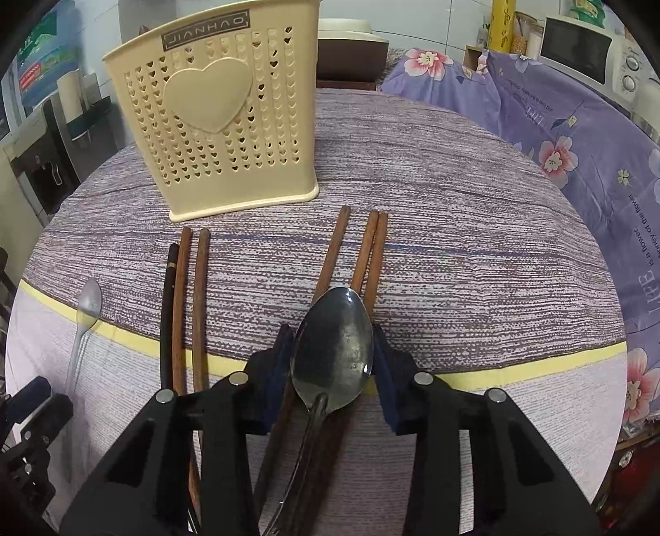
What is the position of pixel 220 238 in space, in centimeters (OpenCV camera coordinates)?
(-8.1, -2.0, 17.4)

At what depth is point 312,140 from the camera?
164mm

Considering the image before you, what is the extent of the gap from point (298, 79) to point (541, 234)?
9.42 inches

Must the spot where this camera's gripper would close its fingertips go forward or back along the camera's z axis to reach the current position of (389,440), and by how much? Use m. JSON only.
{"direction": "back", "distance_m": 0.033}

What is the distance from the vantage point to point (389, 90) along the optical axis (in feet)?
1.805

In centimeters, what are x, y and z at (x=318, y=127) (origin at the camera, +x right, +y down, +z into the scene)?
(-1.6, -18.0, 29.5)

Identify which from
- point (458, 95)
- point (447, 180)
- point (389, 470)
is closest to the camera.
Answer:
point (389, 470)

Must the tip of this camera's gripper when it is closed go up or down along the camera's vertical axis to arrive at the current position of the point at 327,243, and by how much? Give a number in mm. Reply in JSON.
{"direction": "up", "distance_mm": 52}

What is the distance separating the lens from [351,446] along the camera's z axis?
94 millimetres

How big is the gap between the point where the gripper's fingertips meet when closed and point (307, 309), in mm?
22

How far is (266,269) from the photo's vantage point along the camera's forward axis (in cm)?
15.7

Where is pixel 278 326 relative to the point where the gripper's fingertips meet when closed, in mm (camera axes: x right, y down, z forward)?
(-30, -4, 4)

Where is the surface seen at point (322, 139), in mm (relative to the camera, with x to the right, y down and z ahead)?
(-9, -148, 271)

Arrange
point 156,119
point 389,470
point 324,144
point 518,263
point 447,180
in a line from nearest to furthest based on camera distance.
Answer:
point 389,470
point 156,119
point 518,263
point 447,180
point 324,144

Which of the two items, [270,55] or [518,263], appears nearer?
[270,55]

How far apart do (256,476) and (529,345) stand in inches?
6.63

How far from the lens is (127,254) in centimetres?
16.6

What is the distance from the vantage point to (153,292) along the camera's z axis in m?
0.145

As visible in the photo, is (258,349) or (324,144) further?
(324,144)

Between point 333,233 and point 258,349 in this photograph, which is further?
point 333,233

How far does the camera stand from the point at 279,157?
0.165m

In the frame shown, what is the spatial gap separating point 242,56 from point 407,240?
162 millimetres

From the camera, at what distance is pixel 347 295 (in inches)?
4.48

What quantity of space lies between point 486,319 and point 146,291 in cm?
22.8

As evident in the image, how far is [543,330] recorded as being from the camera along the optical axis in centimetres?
12.1

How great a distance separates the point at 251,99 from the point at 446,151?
238mm

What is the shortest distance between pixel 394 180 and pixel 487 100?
0.697 m
